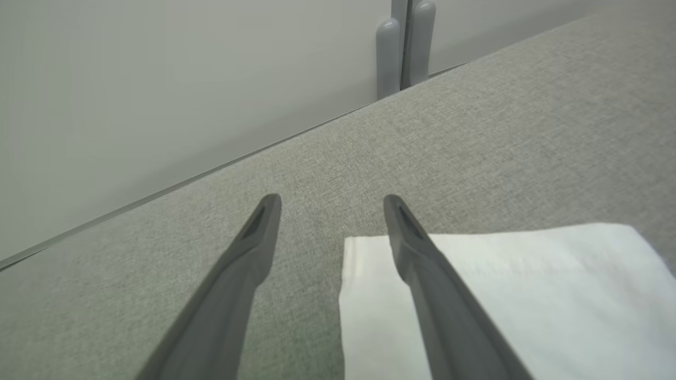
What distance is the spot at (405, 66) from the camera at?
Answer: around 45.5 centimeters
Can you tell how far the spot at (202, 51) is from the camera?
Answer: around 33.7 centimeters
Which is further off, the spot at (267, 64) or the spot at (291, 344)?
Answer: the spot at (267, 64)
